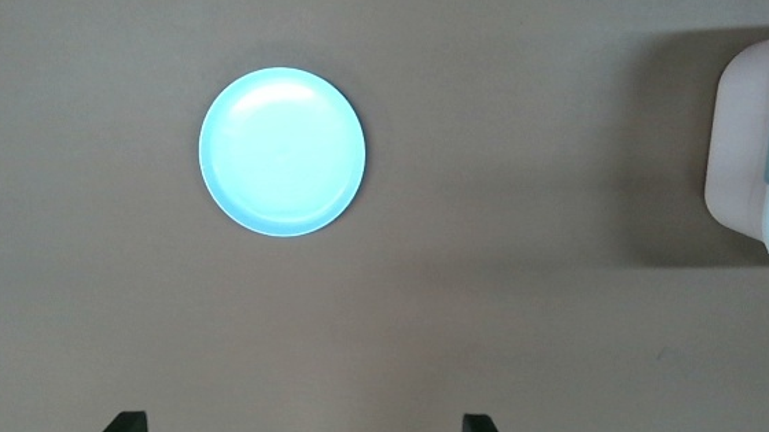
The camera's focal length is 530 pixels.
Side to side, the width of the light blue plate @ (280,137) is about eighteen centimetres.
